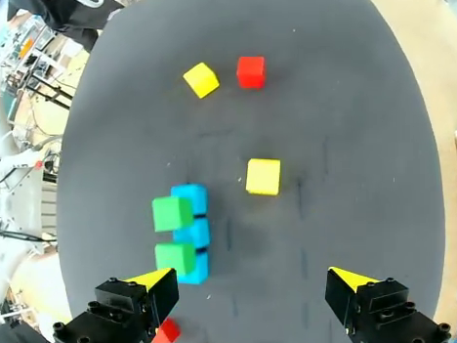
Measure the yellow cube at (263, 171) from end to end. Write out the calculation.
Physical span ≈ 3.6 cm
Opposite edges: (262, 194), (264, 158)
Apparent span = √((264 − 262)² + (194 − 158)²) = 36 px
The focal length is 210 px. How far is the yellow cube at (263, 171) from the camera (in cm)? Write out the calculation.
Depth = focal length × physical span ÷ apparent span = 210 × 3.6 ÷ 36 = 21.0 cm
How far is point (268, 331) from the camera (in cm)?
21.9
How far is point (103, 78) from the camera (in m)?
0.275
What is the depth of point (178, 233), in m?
0.206
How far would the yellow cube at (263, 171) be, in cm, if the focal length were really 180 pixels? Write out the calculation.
Depth = focal length × physical span ÷ apparent span = 180 × 3.6 ÷ 36 = 18.0 cm
